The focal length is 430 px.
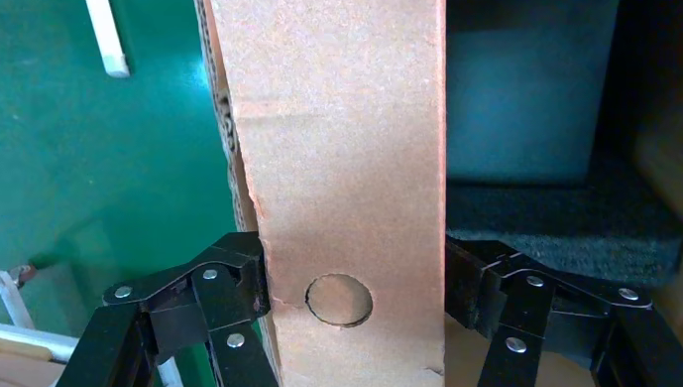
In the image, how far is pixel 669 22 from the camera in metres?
0.382

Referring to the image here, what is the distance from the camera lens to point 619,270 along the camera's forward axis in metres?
0.348

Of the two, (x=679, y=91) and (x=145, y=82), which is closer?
(x=679, y=91)

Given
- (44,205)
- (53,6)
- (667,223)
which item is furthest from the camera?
(44,205)

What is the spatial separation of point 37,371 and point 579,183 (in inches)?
52.69

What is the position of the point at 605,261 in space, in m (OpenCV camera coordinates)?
(0.207, 0.054, 0.348)

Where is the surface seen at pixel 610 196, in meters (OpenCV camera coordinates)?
(0.240, 0.003, 0.398)

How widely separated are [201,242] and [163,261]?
8.35 inches

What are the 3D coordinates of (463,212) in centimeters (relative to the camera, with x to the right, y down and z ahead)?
(11.3, 1.8, 41.0)

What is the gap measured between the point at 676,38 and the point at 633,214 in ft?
0.488

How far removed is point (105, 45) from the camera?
1098mm

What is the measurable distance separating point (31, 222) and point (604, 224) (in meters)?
1.852

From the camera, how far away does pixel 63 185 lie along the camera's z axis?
1427 millimetres

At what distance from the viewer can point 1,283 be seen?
1.511 metres

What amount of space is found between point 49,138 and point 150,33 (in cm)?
57.1

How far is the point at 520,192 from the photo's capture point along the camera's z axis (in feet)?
1.403

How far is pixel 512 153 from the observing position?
0.429 meters

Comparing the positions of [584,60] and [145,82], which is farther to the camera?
[145,82]

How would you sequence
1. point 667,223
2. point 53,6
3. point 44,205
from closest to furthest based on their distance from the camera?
point 667,223, point 53,6, point 44,205

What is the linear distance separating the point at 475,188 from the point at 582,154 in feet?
0.328

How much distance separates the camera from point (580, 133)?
1.343ft

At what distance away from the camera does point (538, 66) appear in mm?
393

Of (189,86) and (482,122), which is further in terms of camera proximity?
(189,86)
